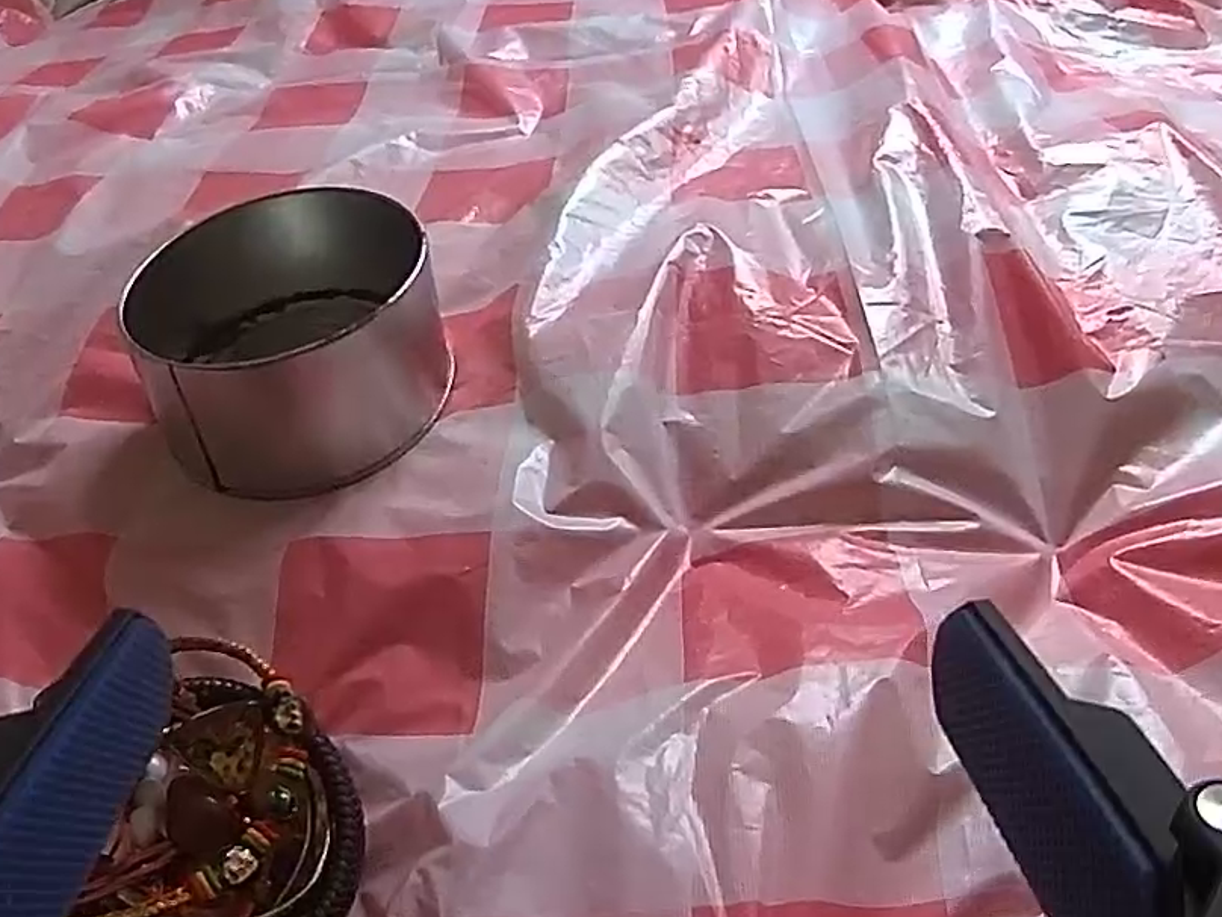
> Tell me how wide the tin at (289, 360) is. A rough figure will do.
About 9cm.
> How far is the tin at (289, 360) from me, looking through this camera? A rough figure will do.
About 24cm.
